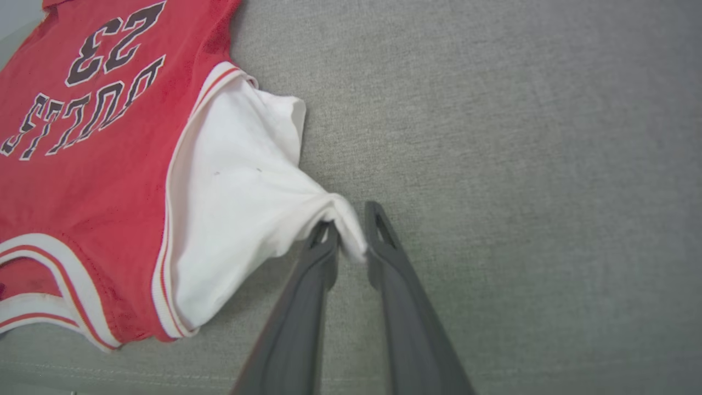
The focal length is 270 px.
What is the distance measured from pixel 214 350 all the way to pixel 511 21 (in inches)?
9.29

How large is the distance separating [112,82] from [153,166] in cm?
11.1

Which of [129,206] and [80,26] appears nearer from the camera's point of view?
[129,206]

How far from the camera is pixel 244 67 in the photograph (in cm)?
17.6

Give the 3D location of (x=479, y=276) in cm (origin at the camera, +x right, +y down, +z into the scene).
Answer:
(5.5, 3.5, 11.2)

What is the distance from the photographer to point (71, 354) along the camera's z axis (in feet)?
0.516

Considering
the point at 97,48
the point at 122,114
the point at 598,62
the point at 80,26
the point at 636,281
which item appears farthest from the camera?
the point at 80,26

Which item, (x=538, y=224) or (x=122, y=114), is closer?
(x=538, y=224)

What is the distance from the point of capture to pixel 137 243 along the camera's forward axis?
5.78 inches

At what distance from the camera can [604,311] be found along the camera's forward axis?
0.323 feet

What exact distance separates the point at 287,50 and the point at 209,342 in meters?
0.175

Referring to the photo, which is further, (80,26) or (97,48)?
(80,26)

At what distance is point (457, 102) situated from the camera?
138 mm

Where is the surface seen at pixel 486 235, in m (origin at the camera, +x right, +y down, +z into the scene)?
(0.060, 0.018, 0.117)

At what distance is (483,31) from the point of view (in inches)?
5.86

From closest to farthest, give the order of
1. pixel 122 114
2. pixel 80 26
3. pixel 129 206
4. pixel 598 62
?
pixel 598 62
pixel 129 206
pixel 122 114
pixel 80 26

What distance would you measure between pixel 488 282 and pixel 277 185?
4.05 inches

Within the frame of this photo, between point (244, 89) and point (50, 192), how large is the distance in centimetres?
15.6

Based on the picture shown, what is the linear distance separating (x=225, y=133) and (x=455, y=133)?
0.120m

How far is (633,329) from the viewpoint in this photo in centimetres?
9.5

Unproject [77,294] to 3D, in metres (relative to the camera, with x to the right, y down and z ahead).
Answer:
(-0.156, 0.057, 0.145)

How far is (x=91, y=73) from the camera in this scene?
219 millimetres

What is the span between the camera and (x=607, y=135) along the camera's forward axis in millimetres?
118
